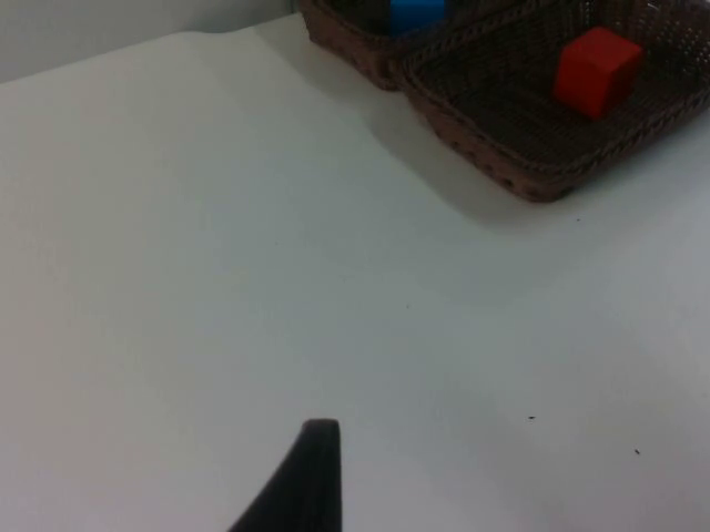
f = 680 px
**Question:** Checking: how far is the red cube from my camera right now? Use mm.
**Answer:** 561 mm, roughly.

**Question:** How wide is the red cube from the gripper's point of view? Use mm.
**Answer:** Close to 71 mm.

